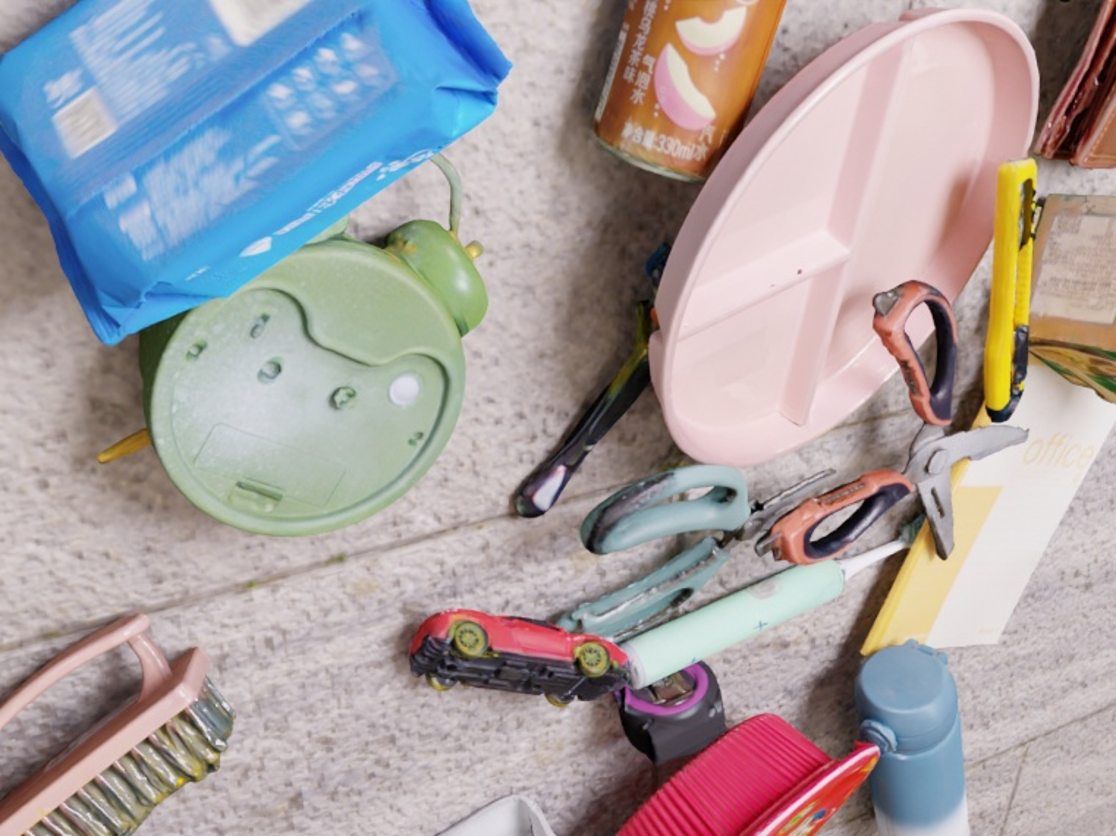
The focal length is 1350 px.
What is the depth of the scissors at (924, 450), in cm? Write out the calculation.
Opposite edges: (931, 285), (800, 565)
Real size across the line of sight ≈ 16.1 cm
Apparent size = sqrt((931 - 800)^2 + (565 - 285)^2) = 309 px
Distance = focal length * real size / apparent size = 1350 * 16.1 / 309 = 70.3 cm
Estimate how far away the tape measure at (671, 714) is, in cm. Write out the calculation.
Opposite edges: (623, 731), (722, 697)
Real size across the line of sight ≈ 5.6 cm
Apparent size = sqrt((722 - 623)^2 + (731 - 697)^2) = 105 px
Distance = focal length * real size / apparent size = 1350 * 5.6 / 105 = 72.0 cm
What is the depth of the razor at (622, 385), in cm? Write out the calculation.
Opposite edges: (670, 245), (516, 513)
Real size across the line of sight ≈ 14.2 cm
Apparent size = sqrt((670 - 516)^2 + (513 - 245)^2) = 309 px
Distance = focal length * real size / apparent size = 1350 * 14.2 / 309 = 62.0 cm
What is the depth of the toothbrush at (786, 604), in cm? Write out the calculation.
Opposite edges: (629, 667), (913, 536)
Real size across the line of sight ≈ 17.4 cm
Apparent size = sqrt((913 - 629)^2 + (667 - 536)^2) = 313 px
Distance = focal length * real size / apparent size = 1350 * 17.4 / 313 = 75.0 cm
